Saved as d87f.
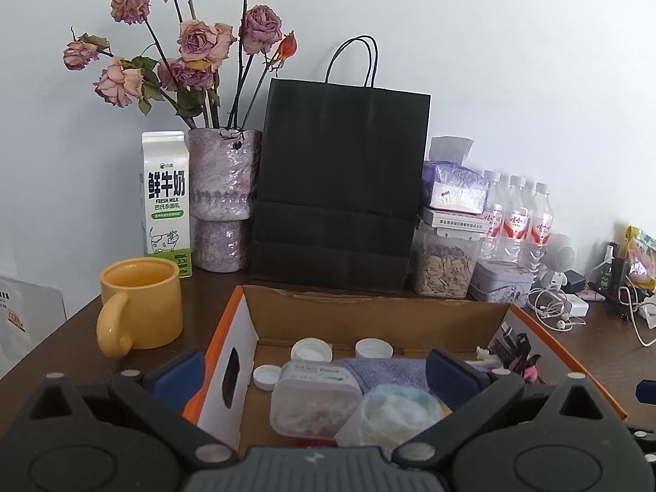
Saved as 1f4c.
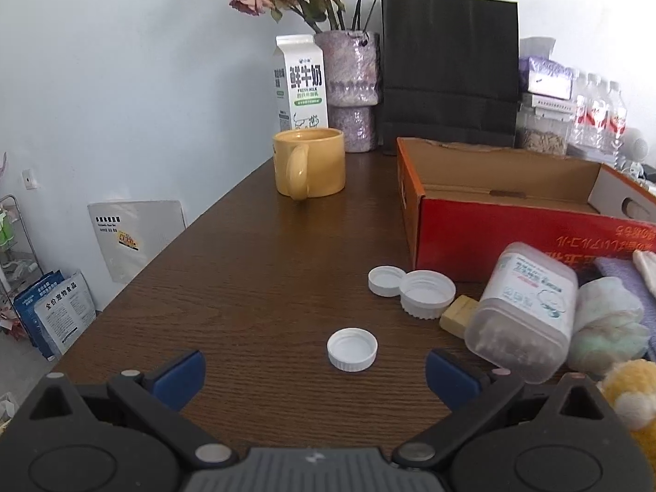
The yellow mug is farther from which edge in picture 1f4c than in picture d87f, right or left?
Left
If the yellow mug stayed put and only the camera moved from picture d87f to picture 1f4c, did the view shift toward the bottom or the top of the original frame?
The bottom
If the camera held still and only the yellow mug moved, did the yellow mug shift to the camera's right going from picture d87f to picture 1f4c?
Yes
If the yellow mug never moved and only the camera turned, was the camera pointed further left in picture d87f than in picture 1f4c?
No
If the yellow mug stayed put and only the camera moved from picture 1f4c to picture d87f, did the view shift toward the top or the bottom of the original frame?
The top
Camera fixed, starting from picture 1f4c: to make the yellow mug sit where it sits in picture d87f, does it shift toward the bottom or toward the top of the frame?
Toward the bottom
